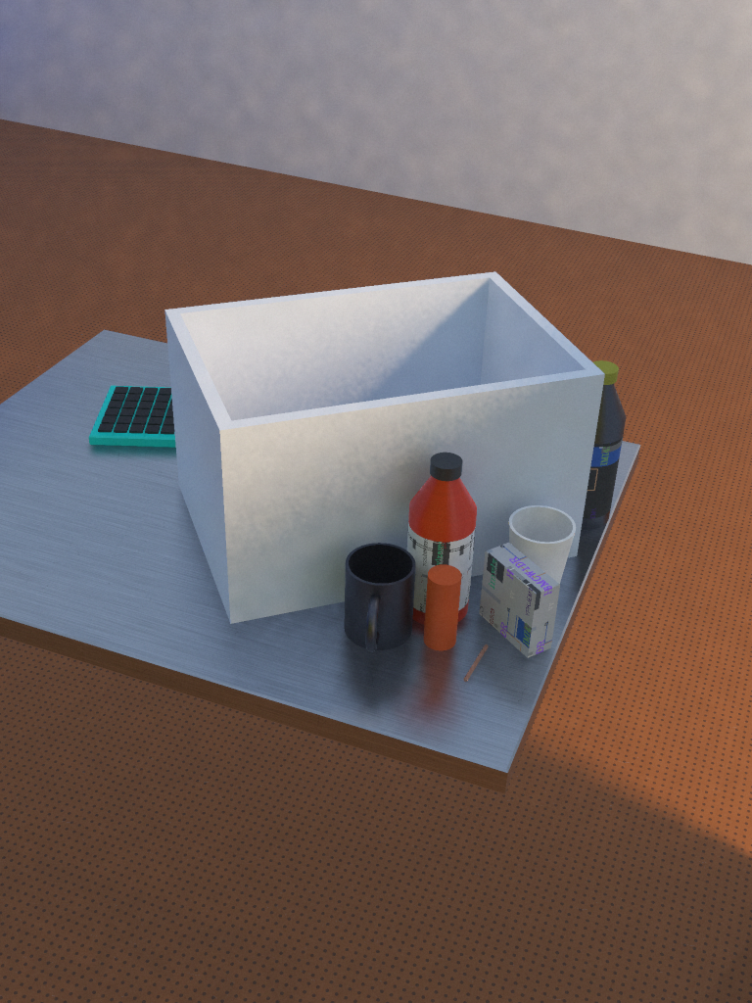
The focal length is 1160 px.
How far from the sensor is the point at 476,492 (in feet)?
3.780

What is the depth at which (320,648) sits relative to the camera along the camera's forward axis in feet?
3.649

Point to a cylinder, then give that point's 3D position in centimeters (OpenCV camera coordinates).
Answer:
(442, 607), at (6.2, 9.9, 108.5)

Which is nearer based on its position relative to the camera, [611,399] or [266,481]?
[266,481]

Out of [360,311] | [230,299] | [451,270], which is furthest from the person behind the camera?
[451,270]

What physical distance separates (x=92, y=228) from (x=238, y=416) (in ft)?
9.149

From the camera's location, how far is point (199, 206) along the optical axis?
4.056 m

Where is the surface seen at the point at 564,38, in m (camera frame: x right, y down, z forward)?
(0.595, -1.460, 3.660)

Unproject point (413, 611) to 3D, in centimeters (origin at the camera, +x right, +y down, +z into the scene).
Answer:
(3.7, 10.9, 114.7)

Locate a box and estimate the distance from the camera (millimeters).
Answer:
(519, 599), 1091 millimeters

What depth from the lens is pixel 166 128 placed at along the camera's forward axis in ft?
14.767

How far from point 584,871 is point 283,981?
0.479 meters

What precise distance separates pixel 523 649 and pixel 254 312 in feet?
1.498

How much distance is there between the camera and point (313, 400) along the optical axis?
52.11 inches

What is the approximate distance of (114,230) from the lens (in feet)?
12.608

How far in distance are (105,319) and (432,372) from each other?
212.5 cm

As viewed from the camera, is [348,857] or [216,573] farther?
[348,857]

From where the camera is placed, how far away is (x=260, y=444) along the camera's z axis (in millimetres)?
1038

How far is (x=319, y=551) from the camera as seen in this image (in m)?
1.127
